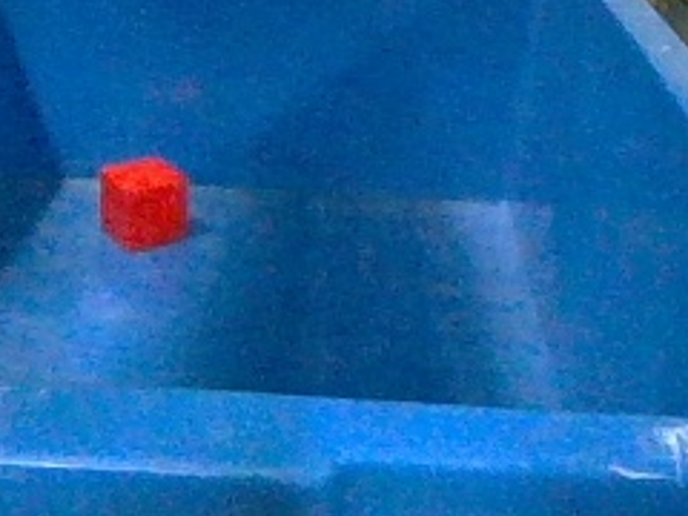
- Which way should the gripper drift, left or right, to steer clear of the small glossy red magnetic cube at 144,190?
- right
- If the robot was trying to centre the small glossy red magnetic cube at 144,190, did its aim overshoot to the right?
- yes
